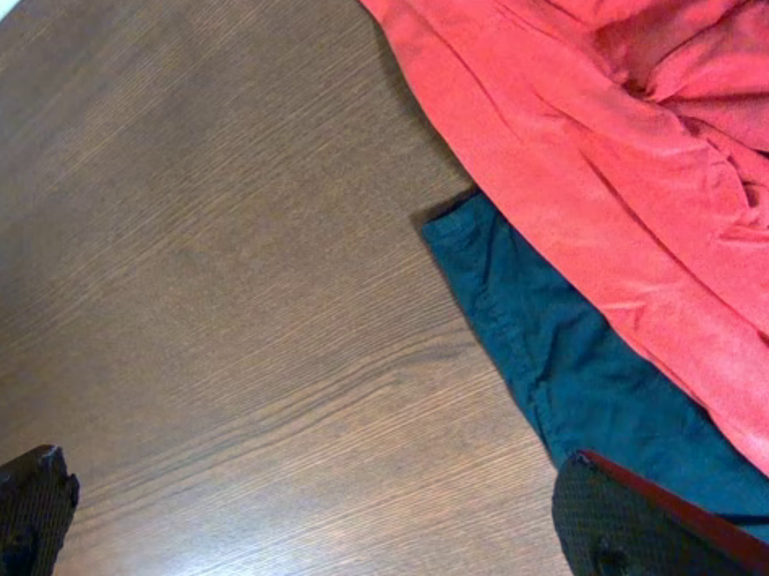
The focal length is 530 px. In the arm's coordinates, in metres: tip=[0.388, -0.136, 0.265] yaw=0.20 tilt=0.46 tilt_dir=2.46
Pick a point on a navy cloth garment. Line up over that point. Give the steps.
Navy cloth garment: at (601, 404)
Spot straight below the gripper: (437, 306)
Error right in the image ≈ 0.098 m
Error up in the image ≈ -0.054 m
Image right, in the arm's axes = (cos(yaw), sin(yaw)) = (cos(0.20), sin(0.20)) = (0.980, 0.199)
Image up, in the arm's axes = (-sin(yaw), cos(yaw)) = (-0.199, 0.980)
Move = error right × image right + error up × image up = 0.098 × (0.980, 0.199) + (-0.054) × (-0.199, 0.980) = (0.107, -0.033) m
Target = tip + move = (0.388, -0.136) + (0.107, -0.033) = (0.495, -0.169) m
Length of the move = √(0.107² + (-0.033)²) = 0.112 m
Already lined up (within 0.02 m)? 0.112 ≥ 0.02, so no
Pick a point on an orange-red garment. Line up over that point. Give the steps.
Orange-red garment: at (630, 107)
Spot straight below the gripper: (437, 306)
Error right in the image ≈ 0.099 m
Error up in the image ≈ 0.114 m
Image right, in the arm's axes = (cos(yaw), sin(yaw)) = (cos(0.20), sin(0.20)) = (0.980, 0.199)
Image up, in the arm's axes = (-sin(yaw), cos(yaw)) = (-0.199, 0.980)
Move = error right × image right + error up × image up = 0.099 × (0.980, 0.199) + 0.114 × (-0.199, 0.980) = (0.074, 0.131) m
Target = tip + move = (0.388, -0.136) + (0.074, 0.131) = (0.462, -0.005) m
Length of the move = √(0.074² + 0.131²) = 0.150 m
Already lined up (within 0.02 m)? 0.150 ≥ 0.02, so no
